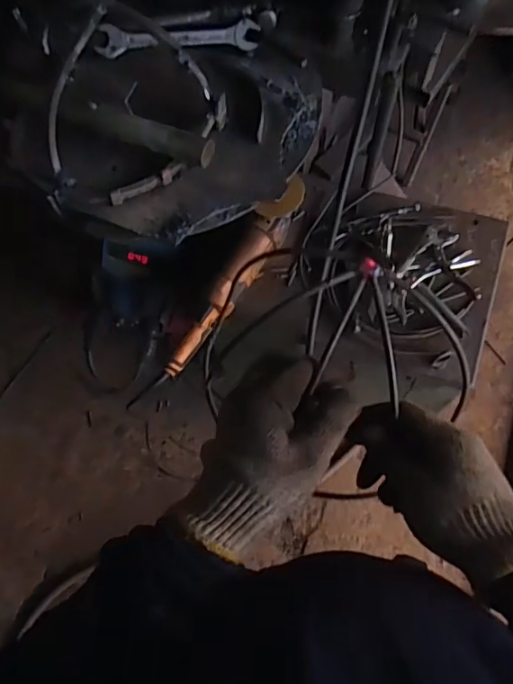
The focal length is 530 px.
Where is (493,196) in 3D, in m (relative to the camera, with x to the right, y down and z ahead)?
(0.720, -0.441, 1.596)

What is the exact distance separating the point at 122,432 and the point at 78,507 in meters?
0.209

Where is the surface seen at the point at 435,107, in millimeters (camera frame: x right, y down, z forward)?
(498, -653, 1466)

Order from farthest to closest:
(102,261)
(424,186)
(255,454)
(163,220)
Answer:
(424,186) > (102,261) > (163,220) > (255,454)

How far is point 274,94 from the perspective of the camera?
2.161 ft

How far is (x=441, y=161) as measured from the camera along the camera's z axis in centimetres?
166.1

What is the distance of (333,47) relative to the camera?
2.450 feet

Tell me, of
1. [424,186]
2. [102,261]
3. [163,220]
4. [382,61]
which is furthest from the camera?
[424,186]

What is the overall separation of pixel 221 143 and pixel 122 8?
17.4 centimetres

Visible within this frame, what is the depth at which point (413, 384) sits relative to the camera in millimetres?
894

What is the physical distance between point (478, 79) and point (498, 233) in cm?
124.6

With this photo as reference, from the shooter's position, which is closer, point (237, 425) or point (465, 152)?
point (237, 425)

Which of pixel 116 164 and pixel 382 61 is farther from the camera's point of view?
pixel 382 61

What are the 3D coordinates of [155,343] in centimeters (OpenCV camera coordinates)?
(-21.1, 0.3, 109.7)

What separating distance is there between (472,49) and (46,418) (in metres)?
1.835

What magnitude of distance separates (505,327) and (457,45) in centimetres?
75.3

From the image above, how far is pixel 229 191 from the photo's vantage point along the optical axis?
603mm

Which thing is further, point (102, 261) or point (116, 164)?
point (102, 261)

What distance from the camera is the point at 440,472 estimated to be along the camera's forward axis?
1.153 feet

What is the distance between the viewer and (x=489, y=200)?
1.589 meters

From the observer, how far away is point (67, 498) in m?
1.317

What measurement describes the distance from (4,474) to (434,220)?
45.98 inches

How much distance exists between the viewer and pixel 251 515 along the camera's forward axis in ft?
1.100
